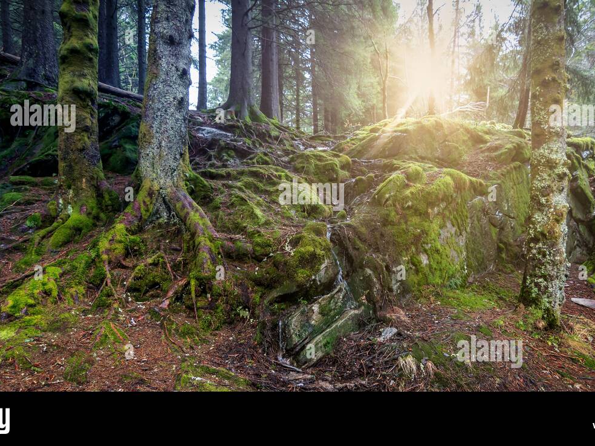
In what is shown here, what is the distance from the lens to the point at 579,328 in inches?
164

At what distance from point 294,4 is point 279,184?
9437 mm

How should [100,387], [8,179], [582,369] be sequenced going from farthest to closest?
[8,179], [582,369], [100,387]

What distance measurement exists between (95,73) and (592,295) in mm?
9774

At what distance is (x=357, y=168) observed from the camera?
319 inches

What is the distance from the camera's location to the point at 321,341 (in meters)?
3.66

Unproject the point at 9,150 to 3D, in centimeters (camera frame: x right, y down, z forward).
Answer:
(-642, -162, 705)

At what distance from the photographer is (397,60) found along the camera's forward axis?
18920 millimetres

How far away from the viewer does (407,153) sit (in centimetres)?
834

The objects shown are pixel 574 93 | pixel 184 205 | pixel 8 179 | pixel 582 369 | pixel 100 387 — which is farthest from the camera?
pixel 574 93

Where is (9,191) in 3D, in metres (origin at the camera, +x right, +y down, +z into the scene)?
(-5.24, -0.58, 5.75)

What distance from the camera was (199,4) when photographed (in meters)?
15.8

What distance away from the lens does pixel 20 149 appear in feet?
23.5

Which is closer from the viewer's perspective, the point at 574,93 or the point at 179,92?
the point at 179,92

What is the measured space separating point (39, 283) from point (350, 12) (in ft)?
47.5

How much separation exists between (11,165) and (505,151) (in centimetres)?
1176

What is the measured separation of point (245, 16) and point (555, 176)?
1075 cm

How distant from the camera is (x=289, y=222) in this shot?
17.7ft

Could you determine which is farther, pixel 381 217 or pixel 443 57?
pixel 443 57

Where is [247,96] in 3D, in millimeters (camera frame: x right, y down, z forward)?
(-1674, -4359, 10405)

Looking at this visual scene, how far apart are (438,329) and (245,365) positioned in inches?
103

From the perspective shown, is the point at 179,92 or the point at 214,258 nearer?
the point at 214,258

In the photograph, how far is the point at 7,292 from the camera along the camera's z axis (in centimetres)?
355
